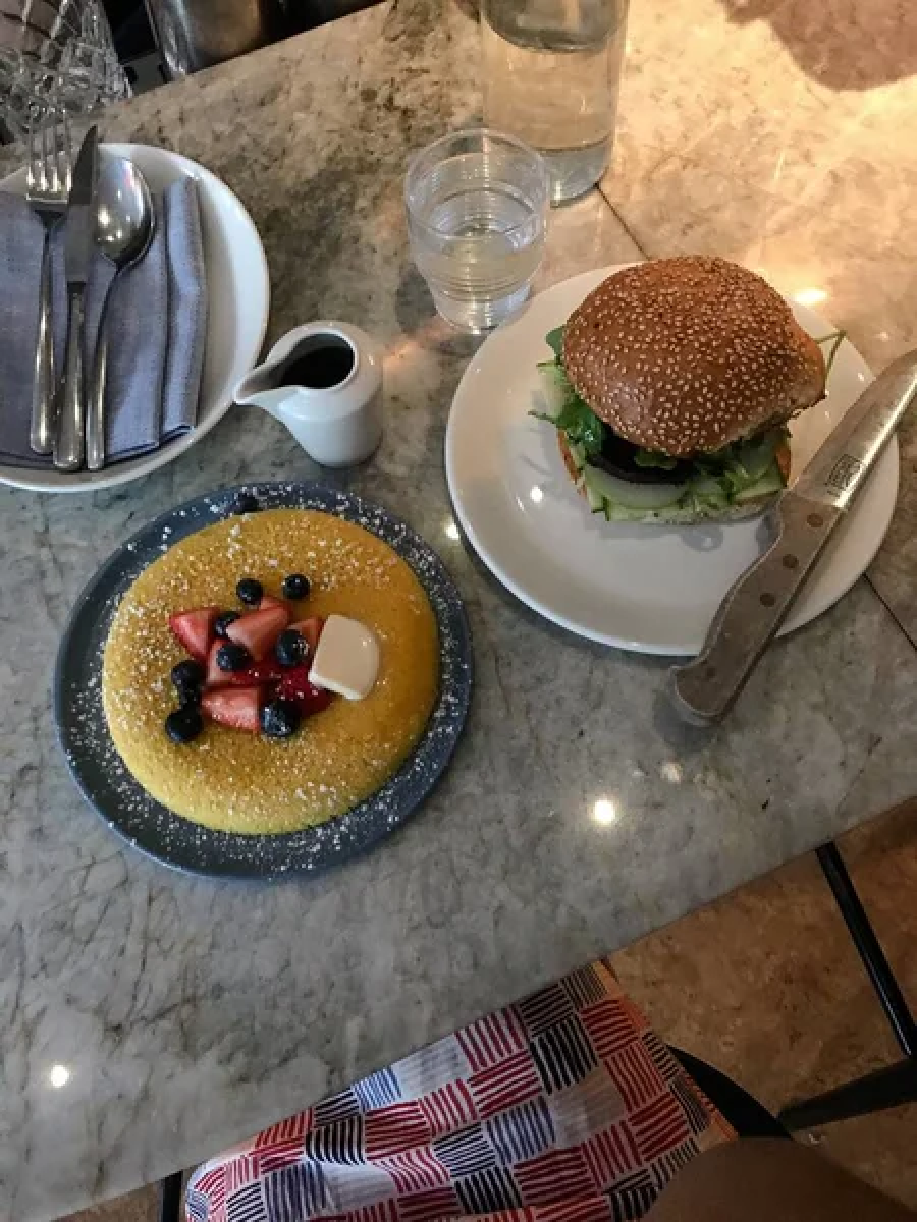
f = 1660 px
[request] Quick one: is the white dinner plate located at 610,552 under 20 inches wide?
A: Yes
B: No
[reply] A
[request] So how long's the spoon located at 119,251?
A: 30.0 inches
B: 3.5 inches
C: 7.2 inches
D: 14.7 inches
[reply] C
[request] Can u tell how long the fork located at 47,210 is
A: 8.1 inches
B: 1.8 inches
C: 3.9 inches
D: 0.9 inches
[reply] A
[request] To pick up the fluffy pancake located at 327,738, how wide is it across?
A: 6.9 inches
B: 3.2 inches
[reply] A
